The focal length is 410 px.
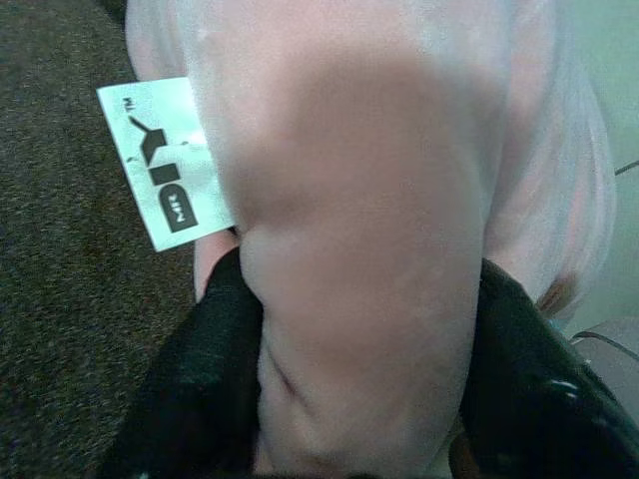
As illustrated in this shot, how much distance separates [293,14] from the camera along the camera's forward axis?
61mm

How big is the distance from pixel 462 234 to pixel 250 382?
4.0 centimetres

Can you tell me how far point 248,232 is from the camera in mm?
68

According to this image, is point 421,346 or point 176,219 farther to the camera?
point 176,219

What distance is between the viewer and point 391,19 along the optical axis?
0.202ft

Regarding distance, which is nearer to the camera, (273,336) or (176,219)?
(273,336)

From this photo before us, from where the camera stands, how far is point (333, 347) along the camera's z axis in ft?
0.199

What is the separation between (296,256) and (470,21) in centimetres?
5.1

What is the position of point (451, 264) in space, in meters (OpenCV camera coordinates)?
(0.020, 0.004, 0.062)

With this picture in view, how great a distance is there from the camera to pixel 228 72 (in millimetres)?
64

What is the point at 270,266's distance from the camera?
6.4 cm

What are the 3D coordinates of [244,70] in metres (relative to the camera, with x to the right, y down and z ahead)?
(-0.012, -0.026, 0.063)

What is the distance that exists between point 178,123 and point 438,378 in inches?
2.90

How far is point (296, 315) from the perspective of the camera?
6.2 centimetres

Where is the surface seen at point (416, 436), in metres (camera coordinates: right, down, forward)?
(0.015, 0.032, 0.066)

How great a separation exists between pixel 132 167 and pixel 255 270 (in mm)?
43

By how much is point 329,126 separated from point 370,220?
0.015m

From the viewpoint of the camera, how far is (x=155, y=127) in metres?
0.088

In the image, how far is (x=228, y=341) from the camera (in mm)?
61

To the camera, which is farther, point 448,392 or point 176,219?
point 176,219
